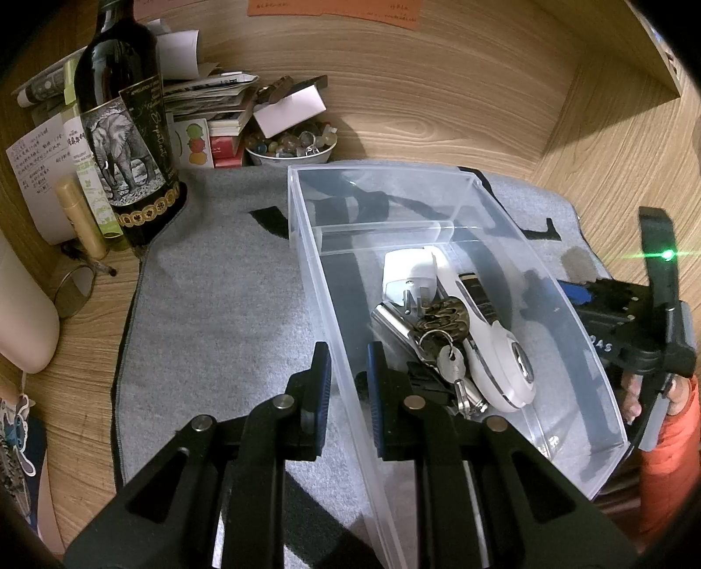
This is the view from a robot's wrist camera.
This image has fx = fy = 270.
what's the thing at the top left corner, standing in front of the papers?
a dark bottle with an elephant label
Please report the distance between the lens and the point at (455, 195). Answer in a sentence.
From where the picture was taken, the point at (455, 195) is about 22.1 centimeters away.
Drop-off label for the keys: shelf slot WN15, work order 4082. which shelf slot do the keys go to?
The keys go to shelf slot WN15.
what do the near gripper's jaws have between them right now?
the side wall of the clear plastic bin
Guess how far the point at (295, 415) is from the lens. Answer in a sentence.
The range from the camera to the point at (295, 415) is 7.3 centimeters.
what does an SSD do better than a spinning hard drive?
It reads and writes data much faster because it has no moving parts.
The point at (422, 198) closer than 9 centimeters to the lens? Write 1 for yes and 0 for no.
0
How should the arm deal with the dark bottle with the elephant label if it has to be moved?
Grip it firmly around the body, keep it upright and move it slowly, since it looks like glass and could tip or break.
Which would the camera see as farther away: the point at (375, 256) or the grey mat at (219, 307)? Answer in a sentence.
When the point at (375, 256) and the grey mat at (219, 307) are compared by camera distance, the farther is the point at (375, 256).
